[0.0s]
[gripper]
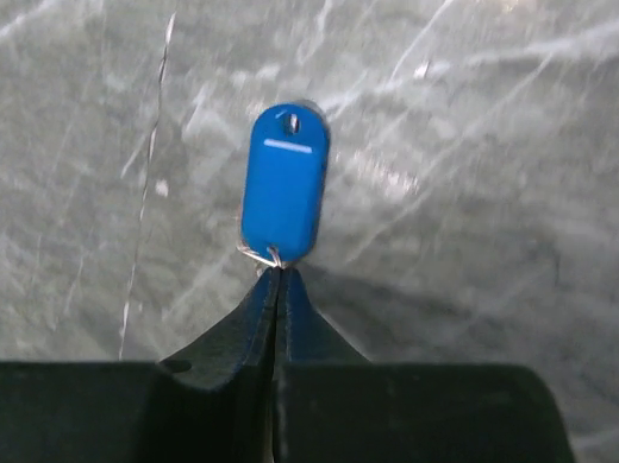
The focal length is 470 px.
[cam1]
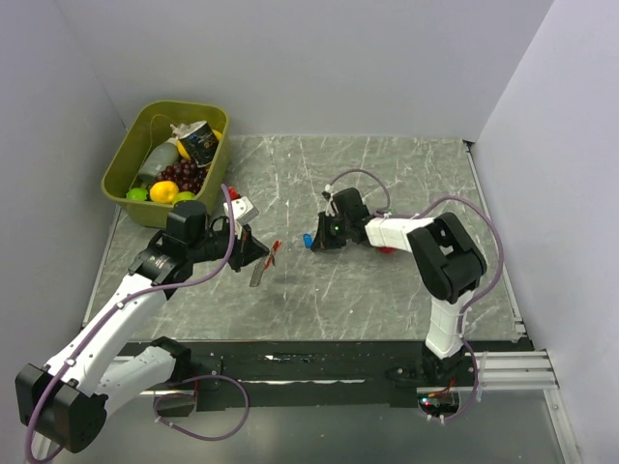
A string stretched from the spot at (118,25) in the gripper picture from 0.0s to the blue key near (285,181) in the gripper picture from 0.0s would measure 88 millimetres.
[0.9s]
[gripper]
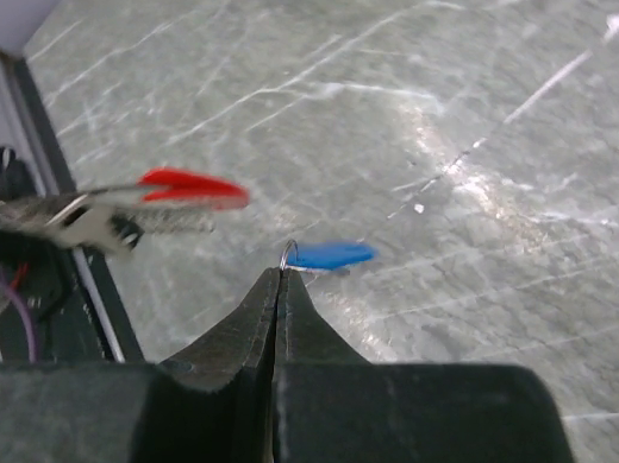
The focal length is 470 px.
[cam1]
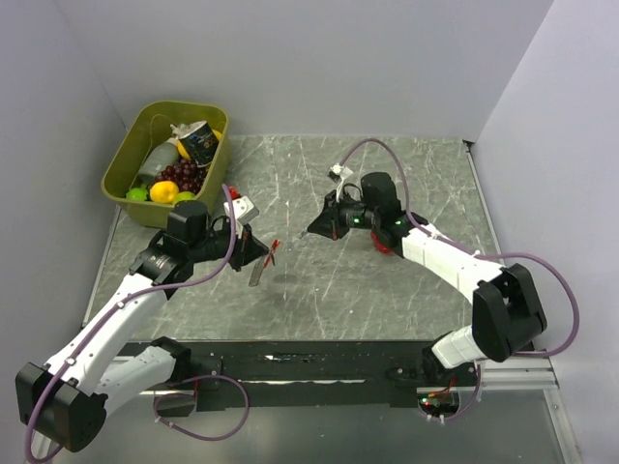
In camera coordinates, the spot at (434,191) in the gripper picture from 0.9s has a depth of 311 millimetres.
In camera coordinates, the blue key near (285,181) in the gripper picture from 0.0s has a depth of 137 millimetres.
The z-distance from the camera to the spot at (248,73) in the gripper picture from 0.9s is 405 millimetres.
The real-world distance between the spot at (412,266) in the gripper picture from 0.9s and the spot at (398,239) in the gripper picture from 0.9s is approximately 21 millimetres.
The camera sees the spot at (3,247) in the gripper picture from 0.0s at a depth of 258 millimetres.
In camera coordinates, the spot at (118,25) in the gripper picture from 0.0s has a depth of 162 millimetres.
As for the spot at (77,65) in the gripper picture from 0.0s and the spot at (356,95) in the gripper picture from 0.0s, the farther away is the spot at (77,65) in the gripper picture from 0.0s.
